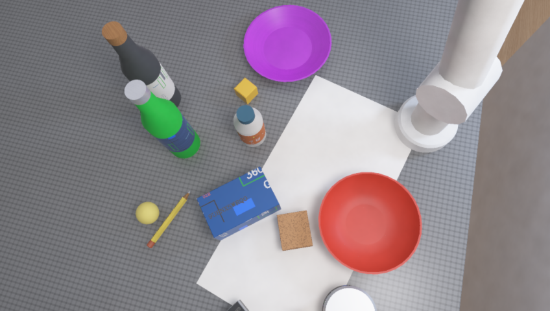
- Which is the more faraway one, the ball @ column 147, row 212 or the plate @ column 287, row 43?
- The plate
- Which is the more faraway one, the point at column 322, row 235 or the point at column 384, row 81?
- The point at column 384, row 81
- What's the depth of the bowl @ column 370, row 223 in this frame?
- 67.4 cm
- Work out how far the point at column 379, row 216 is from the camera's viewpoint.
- 67.7 cm
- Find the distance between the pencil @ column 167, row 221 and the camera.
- 69.4 cm
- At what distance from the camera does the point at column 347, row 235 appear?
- 67.0 cm
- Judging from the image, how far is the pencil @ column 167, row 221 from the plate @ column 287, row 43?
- 42.0 cm
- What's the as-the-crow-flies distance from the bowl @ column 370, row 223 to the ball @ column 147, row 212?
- 38.7 cm
